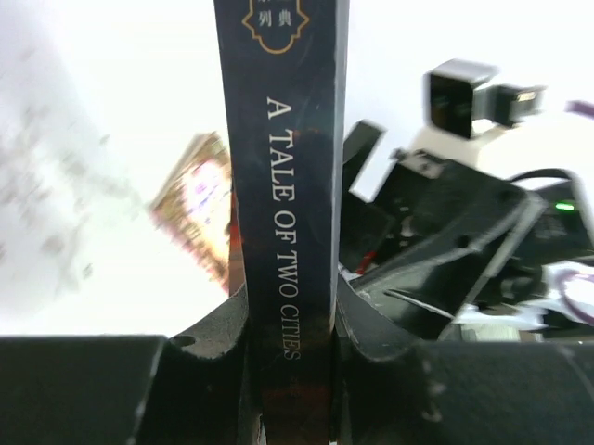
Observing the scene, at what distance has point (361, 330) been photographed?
0.079 m

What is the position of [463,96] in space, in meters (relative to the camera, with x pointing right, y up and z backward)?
(0.102, 0.080, -0.228)

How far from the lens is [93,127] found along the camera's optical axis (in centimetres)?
28.4

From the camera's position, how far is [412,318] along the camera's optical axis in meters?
0.200

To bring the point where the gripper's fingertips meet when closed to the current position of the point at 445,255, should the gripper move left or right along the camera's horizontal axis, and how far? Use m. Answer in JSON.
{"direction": "right", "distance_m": 0.074}

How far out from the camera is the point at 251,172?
65 millimetres

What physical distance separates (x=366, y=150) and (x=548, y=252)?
14.7cm

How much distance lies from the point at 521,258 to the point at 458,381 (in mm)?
274

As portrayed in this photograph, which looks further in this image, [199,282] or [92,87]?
[199,282]

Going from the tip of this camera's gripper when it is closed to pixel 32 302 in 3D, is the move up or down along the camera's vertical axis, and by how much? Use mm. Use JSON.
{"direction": "down", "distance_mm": 31}

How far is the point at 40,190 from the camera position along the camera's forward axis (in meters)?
0.240

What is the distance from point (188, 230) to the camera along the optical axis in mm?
360

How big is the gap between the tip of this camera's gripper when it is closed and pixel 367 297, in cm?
4.5

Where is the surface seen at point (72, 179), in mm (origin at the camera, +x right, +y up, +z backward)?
(-167, 32, -263)

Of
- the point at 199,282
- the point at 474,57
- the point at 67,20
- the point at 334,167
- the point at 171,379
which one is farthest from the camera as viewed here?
the point at 474,57

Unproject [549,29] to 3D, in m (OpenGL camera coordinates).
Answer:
(0.361, 0.284, -0.524)

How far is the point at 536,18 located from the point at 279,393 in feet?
2.112

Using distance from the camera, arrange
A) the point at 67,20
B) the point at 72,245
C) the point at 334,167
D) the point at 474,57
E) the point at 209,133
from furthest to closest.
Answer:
the point at 474,57
the point at 209,133
the point at 67,20
the point at 72,245
the point at 334,167

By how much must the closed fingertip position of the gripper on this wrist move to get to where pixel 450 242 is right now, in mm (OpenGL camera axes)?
(78, 9, -37)

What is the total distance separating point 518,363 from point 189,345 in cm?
5.5

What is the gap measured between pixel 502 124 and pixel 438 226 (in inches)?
3.00

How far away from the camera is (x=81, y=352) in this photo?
0.033 m

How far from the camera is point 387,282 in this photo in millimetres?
178

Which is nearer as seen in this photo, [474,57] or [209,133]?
[209,133]

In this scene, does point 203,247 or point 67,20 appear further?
point 203,247

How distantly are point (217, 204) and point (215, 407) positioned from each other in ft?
1.167

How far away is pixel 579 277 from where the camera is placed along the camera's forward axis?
39.2 cm
